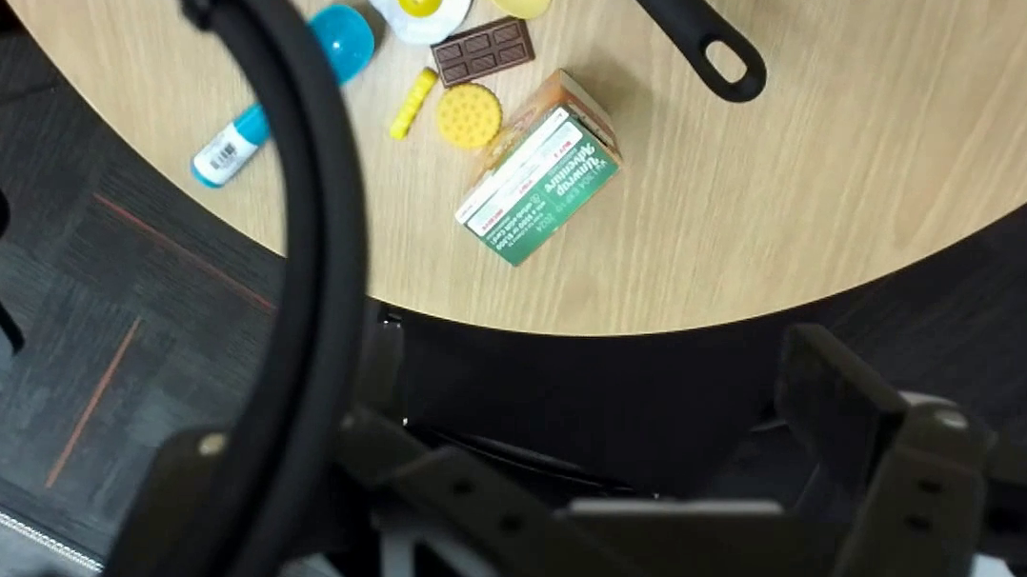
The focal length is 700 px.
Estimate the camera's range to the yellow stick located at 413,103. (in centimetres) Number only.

50.0

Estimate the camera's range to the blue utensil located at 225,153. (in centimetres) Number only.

50.8

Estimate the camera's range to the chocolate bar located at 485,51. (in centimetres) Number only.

47.9

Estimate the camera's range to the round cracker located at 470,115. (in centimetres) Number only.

50.4

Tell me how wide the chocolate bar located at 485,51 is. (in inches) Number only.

1.3

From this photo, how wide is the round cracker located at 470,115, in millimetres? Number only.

47

